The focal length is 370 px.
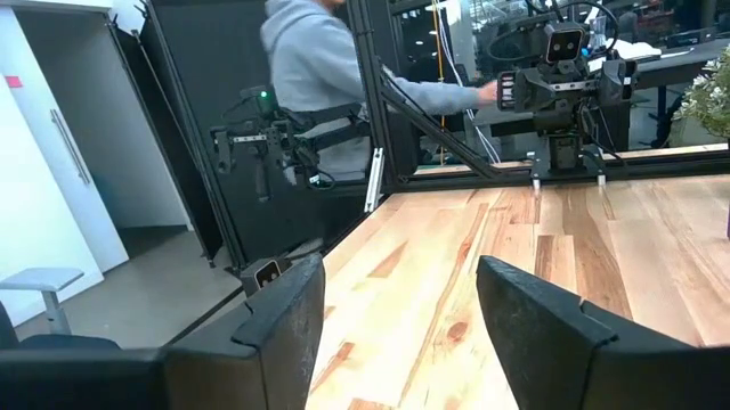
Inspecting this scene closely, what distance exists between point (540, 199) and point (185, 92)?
2211 mm

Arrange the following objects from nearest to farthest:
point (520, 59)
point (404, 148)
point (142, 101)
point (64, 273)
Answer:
point (520, 59)
point (404, 148)
point (64, 273)
point (142, 101)

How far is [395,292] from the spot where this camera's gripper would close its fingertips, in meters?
0.362

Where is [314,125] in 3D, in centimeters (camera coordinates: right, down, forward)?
(-15.5, -21.3, 98.9)

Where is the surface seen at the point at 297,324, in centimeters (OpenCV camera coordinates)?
(-1.5, 2.4, 7.6)

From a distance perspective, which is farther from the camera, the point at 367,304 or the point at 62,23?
the point at 62,23

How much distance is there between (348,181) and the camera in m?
0.947

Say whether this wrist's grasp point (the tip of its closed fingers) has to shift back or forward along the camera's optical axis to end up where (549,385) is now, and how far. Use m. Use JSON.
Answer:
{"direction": "back", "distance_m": 0.038}

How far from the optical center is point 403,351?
1.175ft

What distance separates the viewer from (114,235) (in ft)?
11.023

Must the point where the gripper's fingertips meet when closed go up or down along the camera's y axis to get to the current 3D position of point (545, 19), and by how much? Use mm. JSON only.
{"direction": "up", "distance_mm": 299}

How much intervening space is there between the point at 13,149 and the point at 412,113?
3289 millimetres

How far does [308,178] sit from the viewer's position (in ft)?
3.131

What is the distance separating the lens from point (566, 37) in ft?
1.695

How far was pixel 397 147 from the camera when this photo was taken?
0.835 meters

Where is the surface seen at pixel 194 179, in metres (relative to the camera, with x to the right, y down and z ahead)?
(-1.325, -0.194, 2.740)

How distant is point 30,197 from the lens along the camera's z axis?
2.709 m

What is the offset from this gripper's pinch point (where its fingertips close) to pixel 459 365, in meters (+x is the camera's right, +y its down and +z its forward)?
(0.067, 0.124, 0.217)

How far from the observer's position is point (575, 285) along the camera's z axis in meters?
0.399

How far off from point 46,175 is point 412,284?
350.4 centimetres

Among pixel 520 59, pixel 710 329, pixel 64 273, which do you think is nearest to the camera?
pixel 710 329

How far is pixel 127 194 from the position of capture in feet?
12.589

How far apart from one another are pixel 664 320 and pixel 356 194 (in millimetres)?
666

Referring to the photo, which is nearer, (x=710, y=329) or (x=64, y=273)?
(x=710, y=329)

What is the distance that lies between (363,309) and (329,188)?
0.538 metres

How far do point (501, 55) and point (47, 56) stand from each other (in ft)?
13.863
